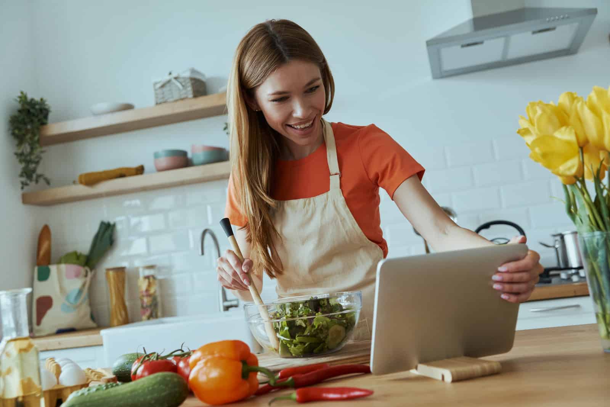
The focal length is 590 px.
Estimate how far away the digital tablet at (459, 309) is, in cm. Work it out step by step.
Edge pixels: (372, 323), (519, 304)
Real span ≈ 23.5 cm
Apparent span = √((519 - 372)² + (323 - 304)²) = 148 px
Depth = focal length · real span / apparent span = 590 · 23.5 / 148 = 93.7 cm
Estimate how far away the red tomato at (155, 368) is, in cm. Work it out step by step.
Edge pixels: (131, 374), (176, 365)
Real span ≈ 8.1 cm
Apparent span = √((176 - 131)² + (374 - 365)²) = 46 px
Depth = focal length · real span / apparent span = 590 · 8.1 / 46 = 103.9 cm
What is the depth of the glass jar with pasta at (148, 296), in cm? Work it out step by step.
Edge pixels: (146, 265), (151, 319)
Real span ≈ 30.2 cm
Apparent span = √((151 - 146)² + (319 - 265)²) = 54 px
Depth = focal length · real span / apparent span = 590 · 30.2 / 54 = 330.0 cm
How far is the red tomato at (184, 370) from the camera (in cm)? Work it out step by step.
Edge pixels: (186, 356), (186, 381)
Real span ≈ 4.3 cm
Apparent span = 381 - 356 = 25 px
Depth = focal length · real span / apparent span = 590 · 4.3 / 25 = 101.5 cm
